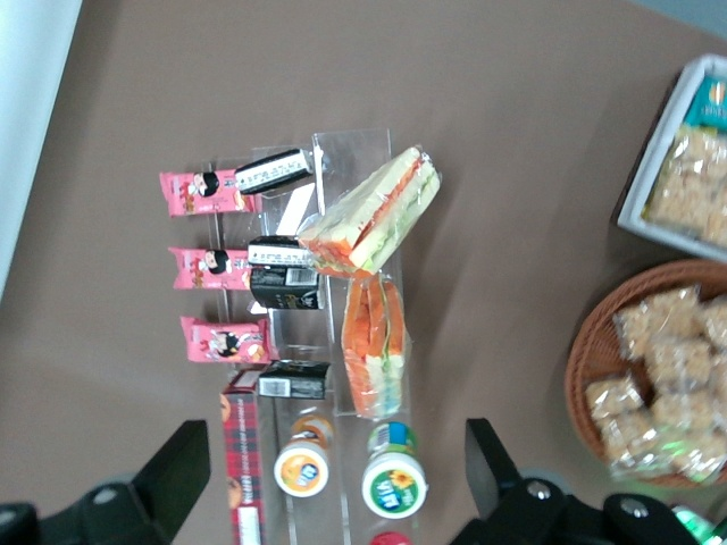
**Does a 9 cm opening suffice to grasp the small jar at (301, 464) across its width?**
Yep.

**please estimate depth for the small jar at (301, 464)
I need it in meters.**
0.447 m.

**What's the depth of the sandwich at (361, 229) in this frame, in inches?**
13.1 in.

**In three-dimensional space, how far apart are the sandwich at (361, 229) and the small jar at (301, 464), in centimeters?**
26.4 cm.

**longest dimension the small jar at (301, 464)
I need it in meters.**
0.091 m.

